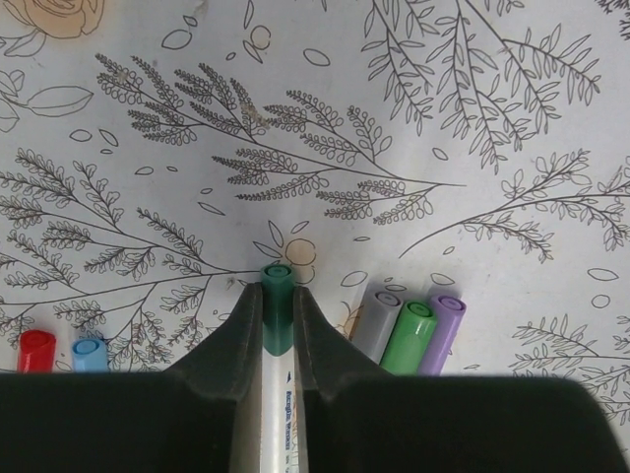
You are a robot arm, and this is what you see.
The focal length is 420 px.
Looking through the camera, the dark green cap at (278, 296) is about 14.2 centimetres away.
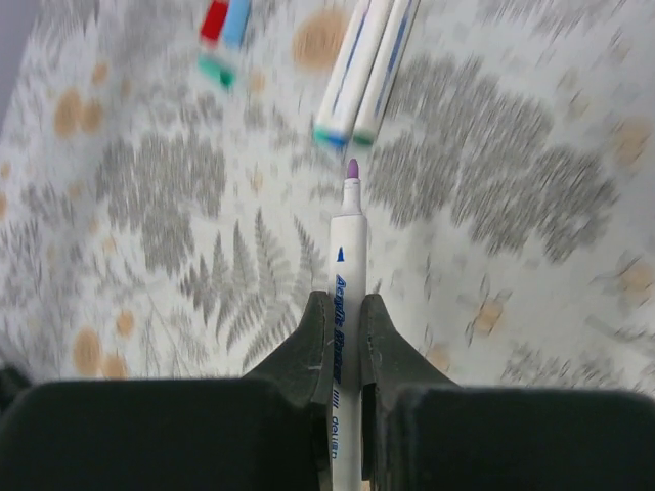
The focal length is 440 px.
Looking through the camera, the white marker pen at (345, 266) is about 13.8 centimetres away.
